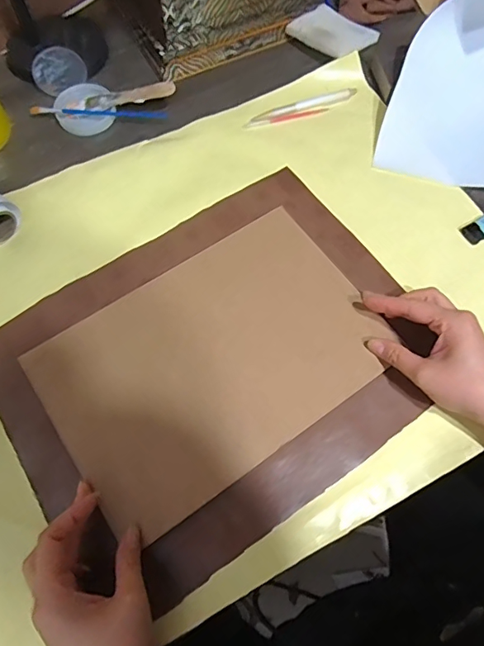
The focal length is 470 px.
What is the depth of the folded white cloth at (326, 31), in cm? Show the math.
Edge pixels: (285, 28), (379, 34)
Physical span ≈ 12.3 cm
Apparent span = √((379 − 285)² + (34 − 28)²) = 94 px
Depth = focal length × physical span ÷ apparent span = 470 × 12.3 ÷ 94 = 61.5 cm
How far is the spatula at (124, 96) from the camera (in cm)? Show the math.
Edge pixels: (84, 106), (175, 87)
Physical span ≈ 10.9 cm
Apparent span = √((175 − 84)² + (106 − 87)²) = 93 px
Depth = focal length × physical span ÷ apparent span = 470 × 10.9 ÷ 93 = 55.1 cm
